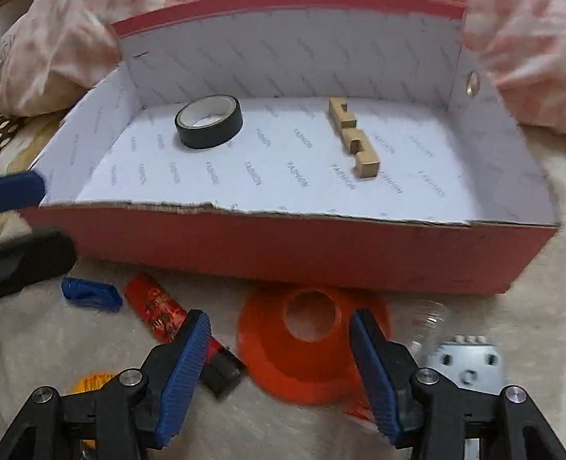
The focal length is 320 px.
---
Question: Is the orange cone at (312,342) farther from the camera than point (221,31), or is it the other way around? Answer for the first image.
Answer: point (221,31)

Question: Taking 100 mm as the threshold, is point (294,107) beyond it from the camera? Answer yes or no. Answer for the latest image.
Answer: yes

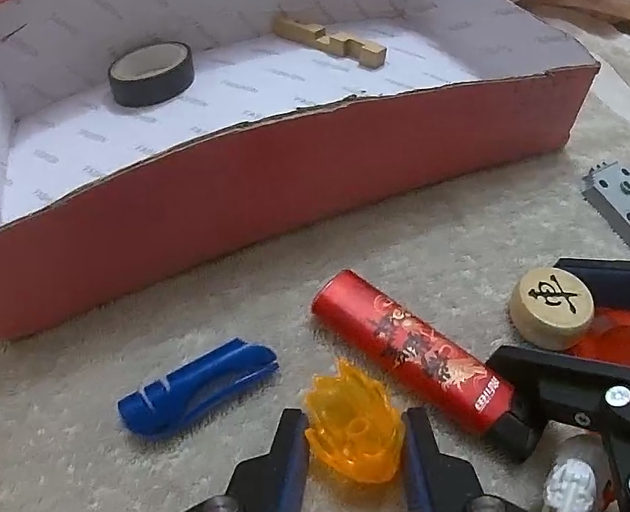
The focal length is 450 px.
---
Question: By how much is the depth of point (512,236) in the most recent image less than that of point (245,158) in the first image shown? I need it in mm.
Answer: 31 mm

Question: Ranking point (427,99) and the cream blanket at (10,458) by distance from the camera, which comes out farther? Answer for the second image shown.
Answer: point (427,99)

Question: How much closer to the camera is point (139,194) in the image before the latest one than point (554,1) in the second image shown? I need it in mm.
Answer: 153 mm

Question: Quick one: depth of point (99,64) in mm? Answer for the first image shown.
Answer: around 277 mm

